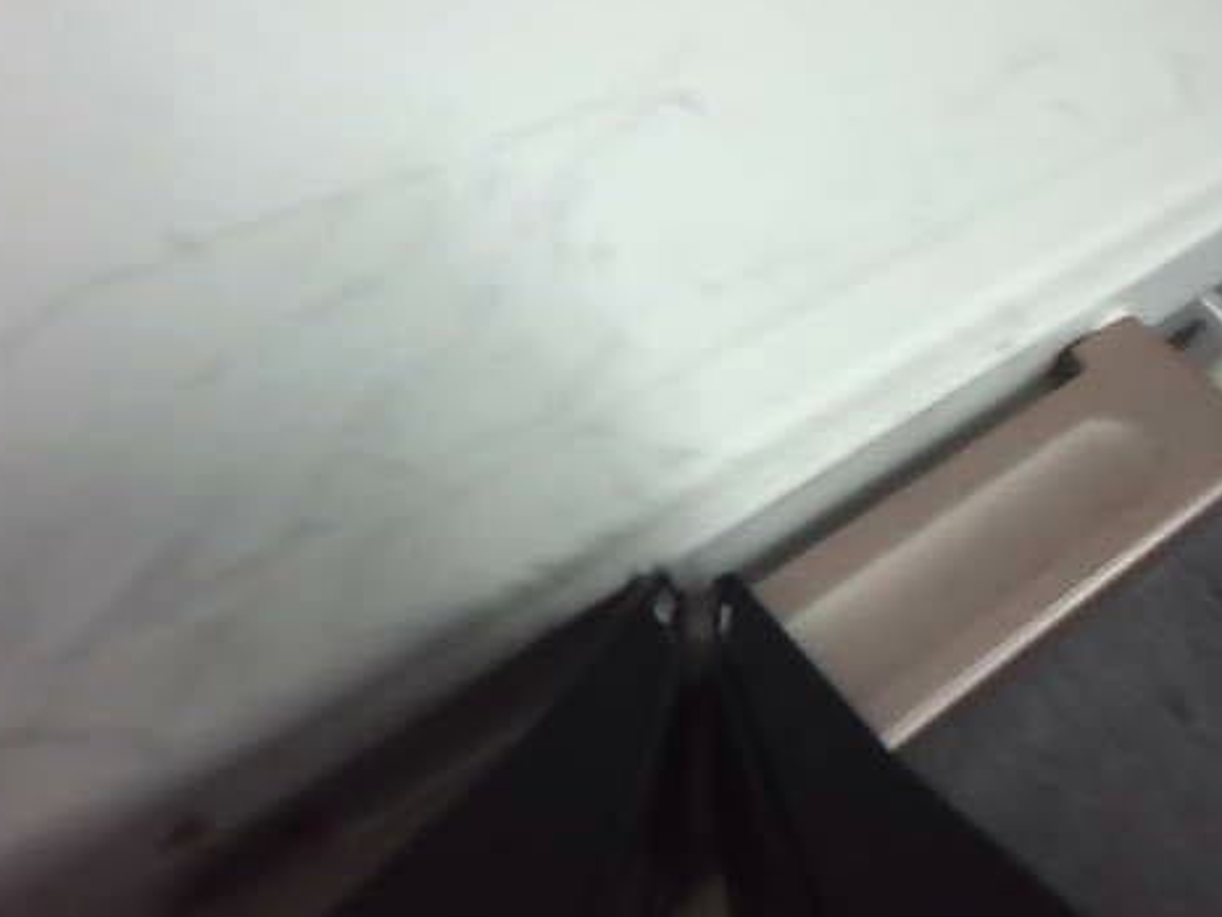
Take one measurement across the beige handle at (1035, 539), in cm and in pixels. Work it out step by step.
True span ≈ 2.2 cm
Endpoints: (965, 448), (1081, 599)
Apparent span = √((1081 - 965)² + (599 - 448)²) = 190 px
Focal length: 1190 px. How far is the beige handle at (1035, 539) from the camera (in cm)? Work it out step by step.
Distance from the camera = focal length × true span / apparent span = 1190 × 2.2 / 190 = 13.8 cm
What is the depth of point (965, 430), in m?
0.151
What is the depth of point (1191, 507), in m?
0.142
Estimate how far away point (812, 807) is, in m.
0.077
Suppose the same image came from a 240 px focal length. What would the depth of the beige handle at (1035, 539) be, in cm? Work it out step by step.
Distance from the camera = focal length × true span / apparent span = 240 × 2.2 / 190 = 2.8 cm
